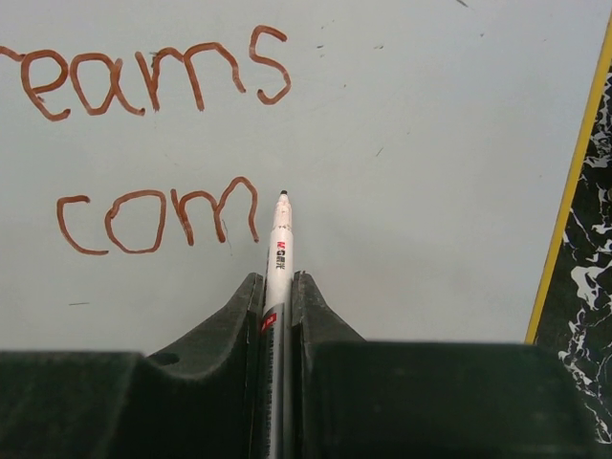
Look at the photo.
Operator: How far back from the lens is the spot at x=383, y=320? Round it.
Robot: Looks like 10 inches.
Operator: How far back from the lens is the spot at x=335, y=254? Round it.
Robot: Looks like 9 inches.
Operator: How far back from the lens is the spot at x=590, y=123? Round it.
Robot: Looks like 8 inches.
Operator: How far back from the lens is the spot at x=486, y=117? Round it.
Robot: Looks like 8 inches.
